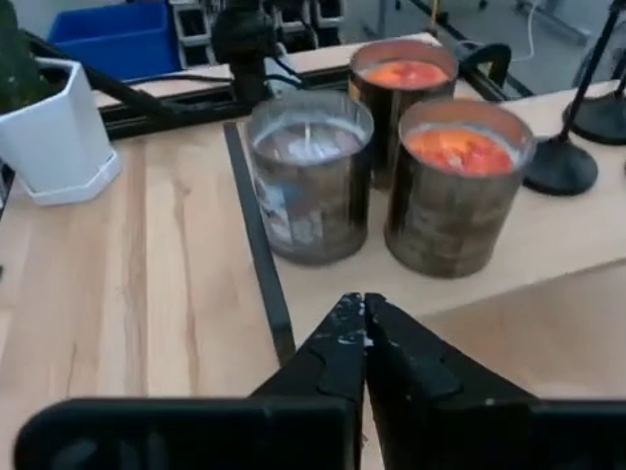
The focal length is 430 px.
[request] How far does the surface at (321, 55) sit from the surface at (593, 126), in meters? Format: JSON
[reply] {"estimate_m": 0.55}
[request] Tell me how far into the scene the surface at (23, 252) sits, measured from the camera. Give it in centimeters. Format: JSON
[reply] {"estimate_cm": 51}
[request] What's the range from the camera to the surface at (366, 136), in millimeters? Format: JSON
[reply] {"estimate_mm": 249}
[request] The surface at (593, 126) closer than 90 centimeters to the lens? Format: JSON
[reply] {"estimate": true}
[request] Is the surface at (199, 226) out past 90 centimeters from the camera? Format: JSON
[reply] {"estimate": false}
